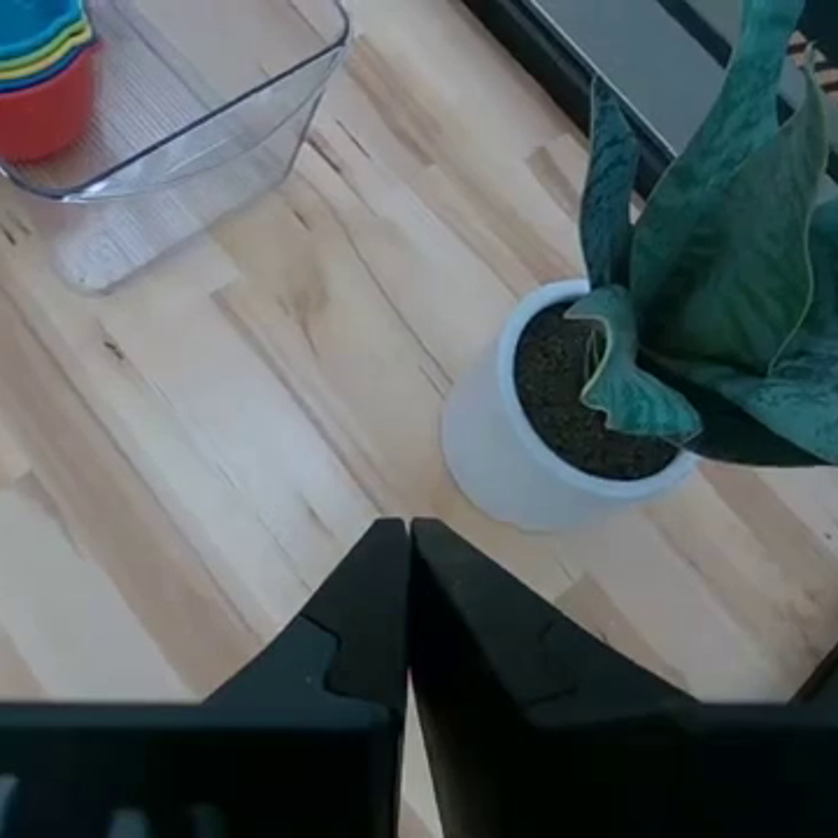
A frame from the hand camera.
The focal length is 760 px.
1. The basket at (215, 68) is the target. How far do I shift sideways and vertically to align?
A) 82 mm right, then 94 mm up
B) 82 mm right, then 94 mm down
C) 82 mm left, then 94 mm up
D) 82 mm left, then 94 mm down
C
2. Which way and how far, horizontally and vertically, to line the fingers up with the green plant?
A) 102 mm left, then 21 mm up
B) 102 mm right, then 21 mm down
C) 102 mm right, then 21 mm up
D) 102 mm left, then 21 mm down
C
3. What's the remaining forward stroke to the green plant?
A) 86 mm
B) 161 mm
A
